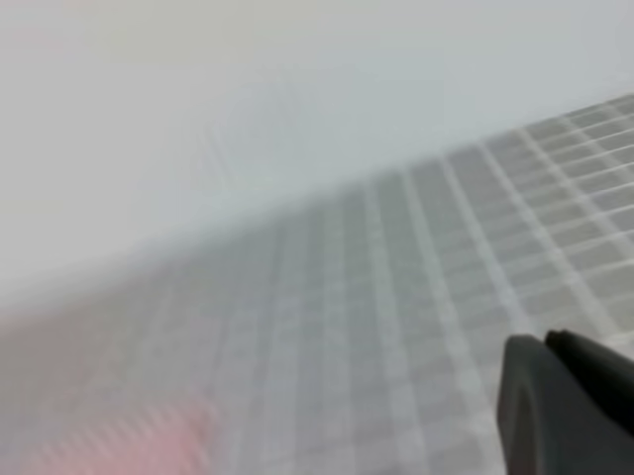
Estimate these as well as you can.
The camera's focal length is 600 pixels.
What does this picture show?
A blurry close view of a grey surface with pale lines across it, a plain pale area above, a pinkish patch at the lower left and a dark object at the lower right.
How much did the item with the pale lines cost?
The photo can't show that.
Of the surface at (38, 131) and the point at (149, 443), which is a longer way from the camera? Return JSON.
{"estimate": "surface at (38, 131)"}
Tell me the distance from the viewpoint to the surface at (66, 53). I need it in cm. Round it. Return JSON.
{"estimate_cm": 55}
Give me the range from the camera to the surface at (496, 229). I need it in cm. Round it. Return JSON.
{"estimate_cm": 47}
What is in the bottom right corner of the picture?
It is a dark, rounded object, probably part of the gripper.
